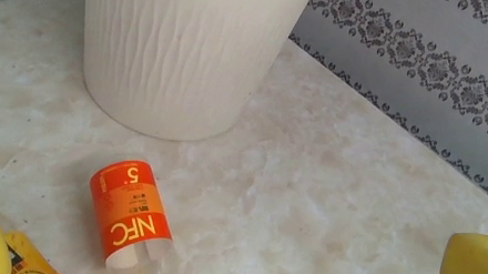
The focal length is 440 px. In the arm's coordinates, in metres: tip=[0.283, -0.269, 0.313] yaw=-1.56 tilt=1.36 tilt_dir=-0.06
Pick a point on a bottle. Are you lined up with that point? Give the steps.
Bottle: pixel (131, 222)
Going straight down, the gripper lands: below the image
Error right in the image ≈ -0.005 m
Error up in the image ≈ 0.159 m
Image right, in the arm's axes = (cos(yaw), sin(yaw)) = (cos(-1.56), sin(-1.56)) = (0.011, -1.000)
Image up, in the arm's axes = (-sin(yaw), cos(yaw)) = (1.000, 0.011)
Move = error right * image right + error up * image up = -0.005 * (0.011, -1.000) + 0.159 * (1.000, 0.011) = (0.159, 0.007) m
Target = tip + move = (0.283, -0.269) + (0.159, 0.007) = (0.442, -0.262) m
Distance to move = sqrt(0.159^2 + 0.007^2) = 0.159 m
Lined up (within 0.02 m)? 0.159 >= 0.02, so no
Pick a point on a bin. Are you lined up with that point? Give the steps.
Bin: pixel (173, 44)
Going straight down, the gripper lands: below the image
Error right in the image ≈ -0.005 m
Error up in the image ≈ 0.292 m
Image right, in the arm's axes = (cos(yaw), sin(yaw)) = (cos(-1.56), sin(-1.56)) = (0.011, -1.000)
Image up, in the arm's axes = (-sin(yaw), cos(yaw)) = (1.000, 0.011)
Move = error right * image right + error up * image up = -0.005 * (0.011, -1.000) + 0.292 * (1.000, 0.011) = (0.292, 0.008) m
Target = tip + move = (0.283, -0.269) + (0.292, 0.008) = (0.575, -0.261) m
Distance to move = sqrt(0.292^2 + 0.008^2) = 0.292 m
Lined up (within 0.02 m)? 0.292 >= 0.02, so no
